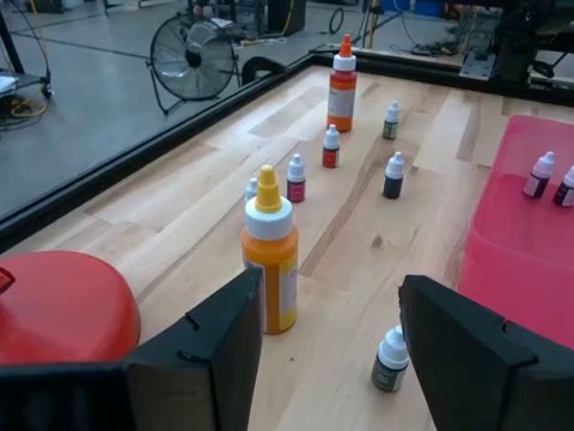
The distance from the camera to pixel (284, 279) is 9.5 in.
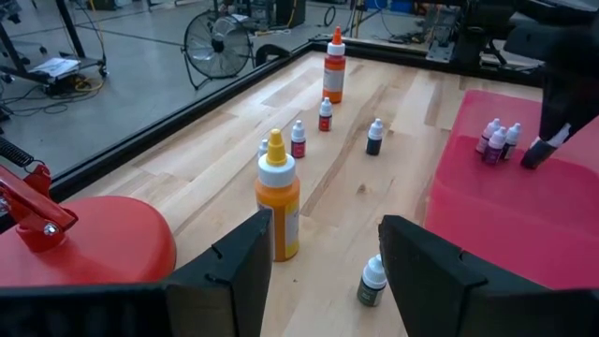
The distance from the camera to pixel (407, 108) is 20.9 in.
